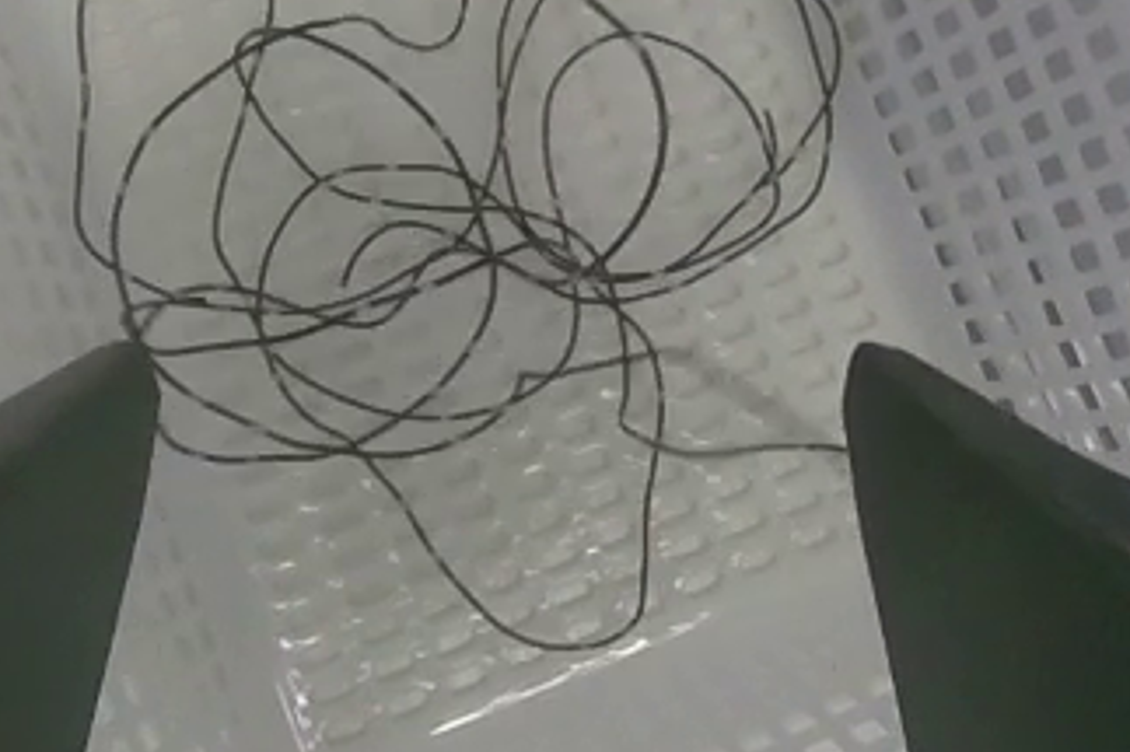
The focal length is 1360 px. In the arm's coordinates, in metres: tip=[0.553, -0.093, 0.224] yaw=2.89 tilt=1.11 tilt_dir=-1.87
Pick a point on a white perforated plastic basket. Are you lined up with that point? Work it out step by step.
White perforated plastic basket: pixel (984, 19)
Going straight down, the gripper lands at: (423, 473)
Gap right in the picture ≈ 0.125 m
Gap up in the picture ≈ 0.100 m
Picture right, in the arm's axes = (cos(yaw), sin(yaw)) = (cos(2.89), sin(2.89)) = (-0.969, 0.249)
Picture up, in the arm's axes = (-sin(yaw), cos(yaw)) = (-0.249, -0.969)
Move = gap right * picture right + gap up * picture up = 0.125 * (-0.969, 0.249) + 0.100 * (-0.249, -0.969) = (-0.146, -0.066) m
New position = tip + move = (0.553, -0.093) + (-0.146, -0.066) = (0.407, -0.159) m
Distance to move = sqrt((-0.146)^2 + (-0.066)^2) = 0.160 m
Lined up (within 0.02 m)? 0.160 >= 0.02, so no
